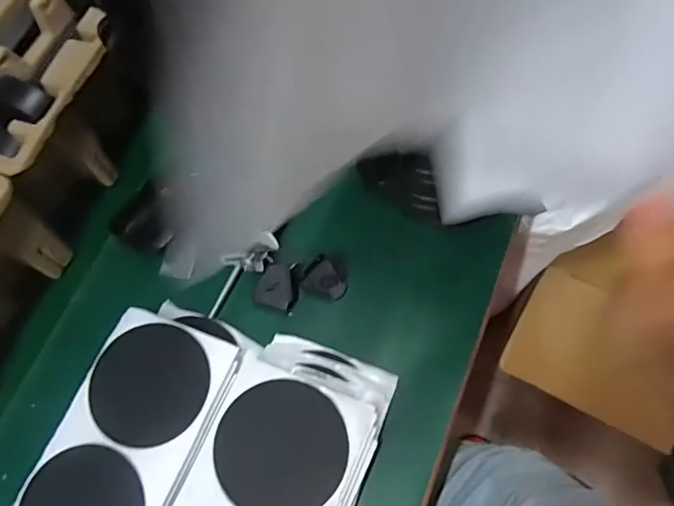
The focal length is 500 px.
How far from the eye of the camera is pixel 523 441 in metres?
1.026

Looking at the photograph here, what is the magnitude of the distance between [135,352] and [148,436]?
2.85 inches

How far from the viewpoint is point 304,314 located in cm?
41.8

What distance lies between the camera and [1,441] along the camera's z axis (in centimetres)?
39.5

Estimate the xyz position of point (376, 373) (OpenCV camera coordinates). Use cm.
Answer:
(3.2, 9.7, 39.1)

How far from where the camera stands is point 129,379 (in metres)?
0.411

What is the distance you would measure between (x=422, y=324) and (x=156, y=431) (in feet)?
0.809

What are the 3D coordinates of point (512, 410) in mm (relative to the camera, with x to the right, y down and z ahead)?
(373, 337, 1029)

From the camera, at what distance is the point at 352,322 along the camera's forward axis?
421 mm

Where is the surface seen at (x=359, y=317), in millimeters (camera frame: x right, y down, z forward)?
(20, 56, 422)

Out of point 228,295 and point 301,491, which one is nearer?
point 301,491

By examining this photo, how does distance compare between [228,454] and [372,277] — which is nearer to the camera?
[228,454]

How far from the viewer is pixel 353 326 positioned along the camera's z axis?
420 millimetres

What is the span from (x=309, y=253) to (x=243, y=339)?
0.298 ft

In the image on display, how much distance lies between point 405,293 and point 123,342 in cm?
24.4

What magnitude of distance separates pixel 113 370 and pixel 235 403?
0.118m

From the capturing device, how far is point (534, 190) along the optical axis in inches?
9.63

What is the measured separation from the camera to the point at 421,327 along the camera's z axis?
1.408 ft

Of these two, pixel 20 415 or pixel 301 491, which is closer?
pixel 301 491

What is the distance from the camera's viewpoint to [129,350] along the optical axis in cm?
41.9
